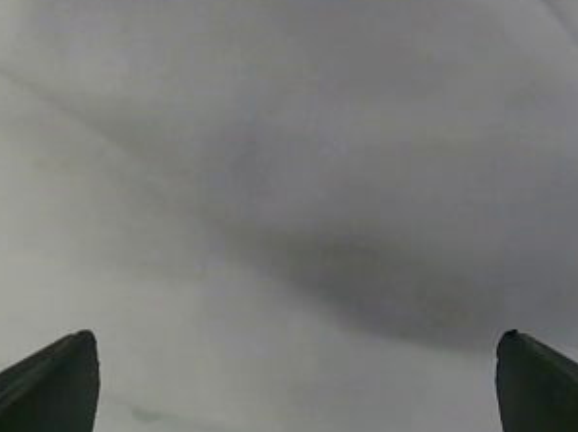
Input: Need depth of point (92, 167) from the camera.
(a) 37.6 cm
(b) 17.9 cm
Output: (b)
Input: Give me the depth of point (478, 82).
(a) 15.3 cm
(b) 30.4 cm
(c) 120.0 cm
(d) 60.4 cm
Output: (a)
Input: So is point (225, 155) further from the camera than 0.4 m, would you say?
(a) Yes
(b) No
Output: (b)
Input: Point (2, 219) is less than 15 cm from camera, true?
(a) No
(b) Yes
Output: (a)
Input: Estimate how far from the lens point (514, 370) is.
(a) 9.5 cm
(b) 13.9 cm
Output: (b)
